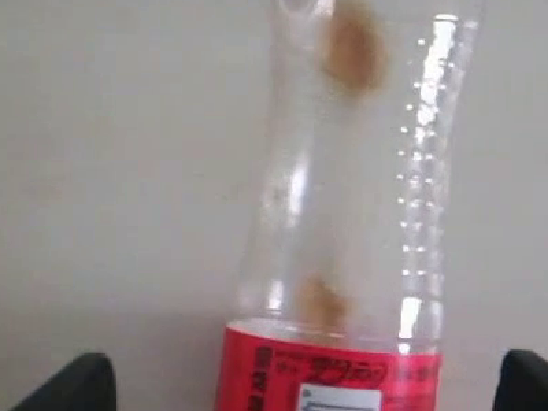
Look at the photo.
Input: Has the point at column 517, row 228 got more than 60 centimeters of space between it and the camera? Answer yes or no.
Output: no
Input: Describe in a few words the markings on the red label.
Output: Dark lettering and a white patch
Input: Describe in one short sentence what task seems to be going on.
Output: The gripper seems to be approaching a clear plastic bottle to pick it up.
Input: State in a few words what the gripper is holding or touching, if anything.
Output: Nothing; its fingers are open.
Input: What is the depth value of the bottle near column 341, row 330? Roughly is fine.
Output: Roughly 22 centimeters from the viewpoint.
Input: Can you tell how far the point at column 528, row 11 is from the camera? Roughly is fine.
Output: Estimated at 23 centimeters.
Input: Between the bottle near column 341, row 330 and the point at column 285, row 218, what's the distance? Roughly is fine.
Output: ~4 centimeters
